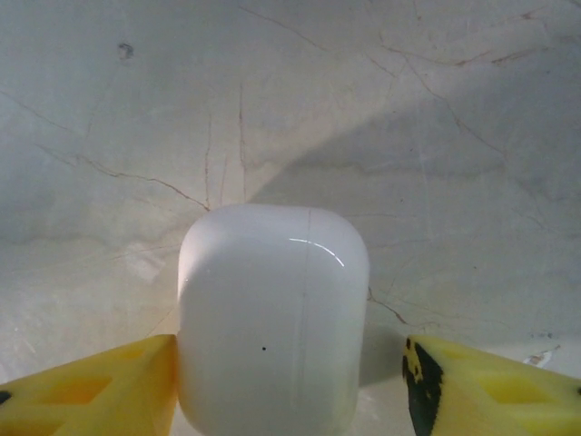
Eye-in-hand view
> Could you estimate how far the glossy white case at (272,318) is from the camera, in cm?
7.5 cm
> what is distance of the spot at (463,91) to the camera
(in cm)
8.9 cm
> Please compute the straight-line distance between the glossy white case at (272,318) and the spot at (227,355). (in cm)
1.4 cm
